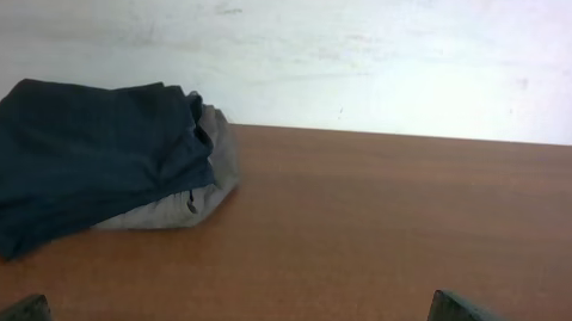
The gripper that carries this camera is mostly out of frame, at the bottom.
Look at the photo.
Fingertips: closer than 20 centimeters to the black garment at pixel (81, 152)?
No.
